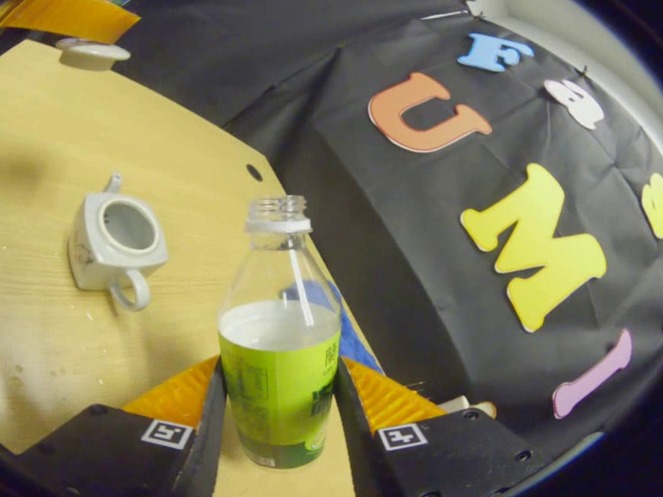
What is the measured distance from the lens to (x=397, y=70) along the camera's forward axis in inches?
29.10

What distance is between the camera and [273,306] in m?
0.107

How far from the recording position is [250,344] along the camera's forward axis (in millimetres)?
100

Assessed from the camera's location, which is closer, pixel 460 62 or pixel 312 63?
pixel 460 62

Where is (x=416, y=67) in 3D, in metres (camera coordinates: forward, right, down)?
(0.724, 0.333, -0.701)

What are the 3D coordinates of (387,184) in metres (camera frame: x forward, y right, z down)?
(0.662, 0.144, -0.177)

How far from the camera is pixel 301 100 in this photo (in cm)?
82.7

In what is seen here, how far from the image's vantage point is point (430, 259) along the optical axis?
0.589m

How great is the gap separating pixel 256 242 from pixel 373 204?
1.888 ft

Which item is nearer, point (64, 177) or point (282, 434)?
point (282, 434)

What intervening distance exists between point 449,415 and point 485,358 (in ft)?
1.833

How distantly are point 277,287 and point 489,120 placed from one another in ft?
2.722

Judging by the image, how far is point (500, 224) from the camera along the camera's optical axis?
0.553 m

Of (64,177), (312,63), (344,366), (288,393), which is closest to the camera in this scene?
(288,393)

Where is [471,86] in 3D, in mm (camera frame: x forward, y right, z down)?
(655, 486, -579)

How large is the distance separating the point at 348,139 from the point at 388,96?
0.231 metres

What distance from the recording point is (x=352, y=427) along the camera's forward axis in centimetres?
8.6

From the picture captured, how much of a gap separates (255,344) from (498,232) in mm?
621

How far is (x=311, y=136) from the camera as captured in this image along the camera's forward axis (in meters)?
0.767

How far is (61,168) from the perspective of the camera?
156 mm

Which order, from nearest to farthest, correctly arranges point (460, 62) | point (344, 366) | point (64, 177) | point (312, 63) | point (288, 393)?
point (288, 393), point (344, 366), point (64, 177), point (460, 62), point (312, 63)

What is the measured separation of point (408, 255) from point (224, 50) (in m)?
0.867

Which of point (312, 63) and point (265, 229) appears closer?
point (265, 229)
